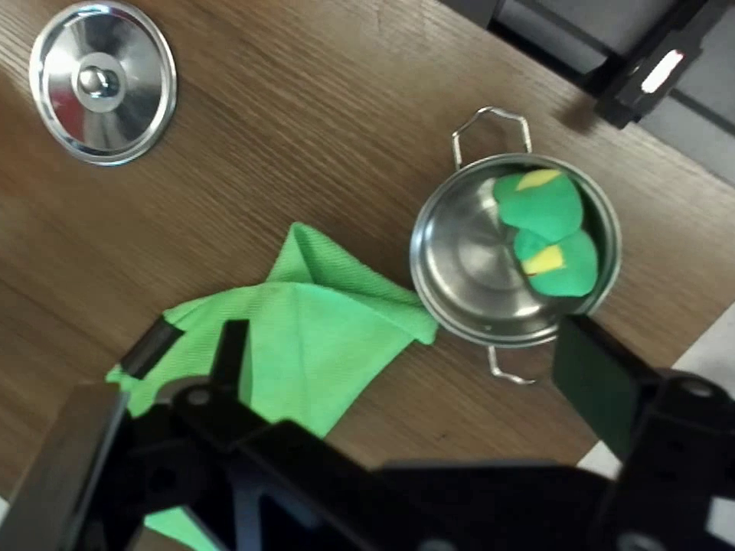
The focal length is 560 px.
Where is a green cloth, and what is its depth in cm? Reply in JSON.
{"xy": [332, 316], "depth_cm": 33.5}
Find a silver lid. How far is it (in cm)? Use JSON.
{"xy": [101, 66], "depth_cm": 35.4}
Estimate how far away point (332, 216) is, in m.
0.337
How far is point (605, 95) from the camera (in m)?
0.263
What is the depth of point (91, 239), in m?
0.382
